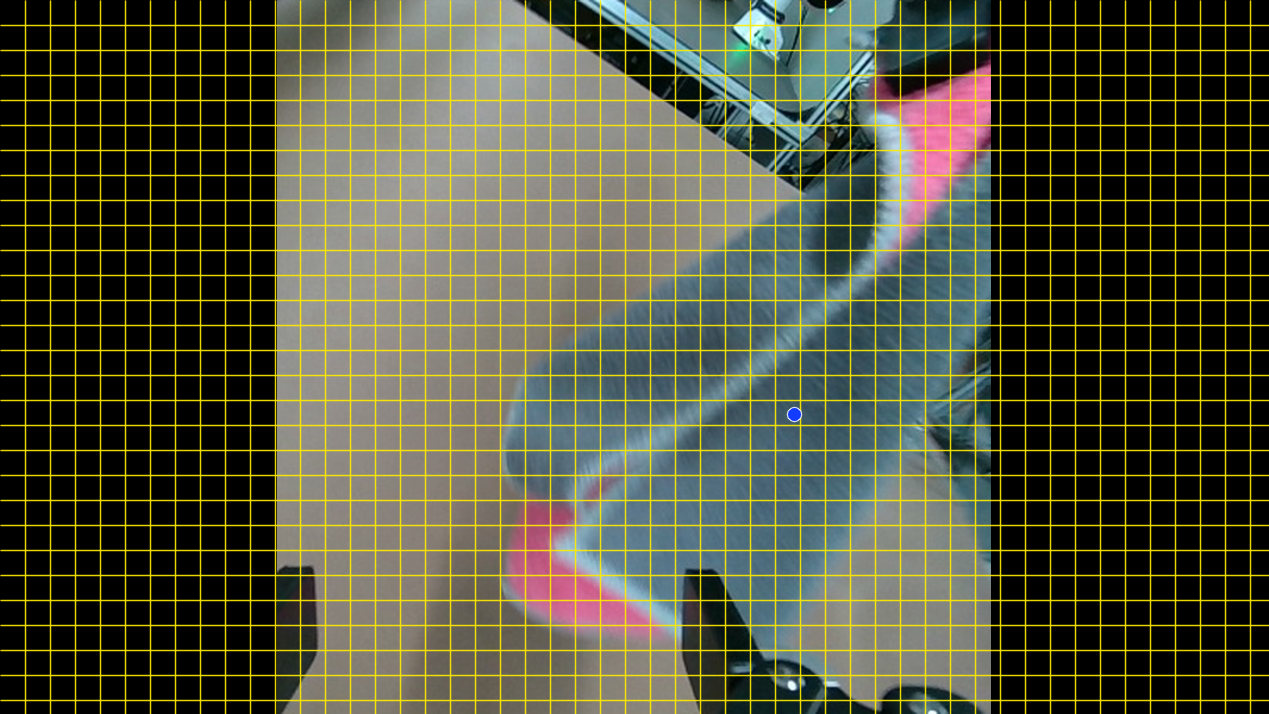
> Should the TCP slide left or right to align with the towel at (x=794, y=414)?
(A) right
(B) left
(A)
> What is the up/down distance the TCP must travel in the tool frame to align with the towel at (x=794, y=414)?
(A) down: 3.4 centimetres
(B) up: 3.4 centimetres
(B)
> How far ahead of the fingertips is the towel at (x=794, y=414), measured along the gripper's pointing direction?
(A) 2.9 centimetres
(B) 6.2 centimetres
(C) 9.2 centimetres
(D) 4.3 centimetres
(D)
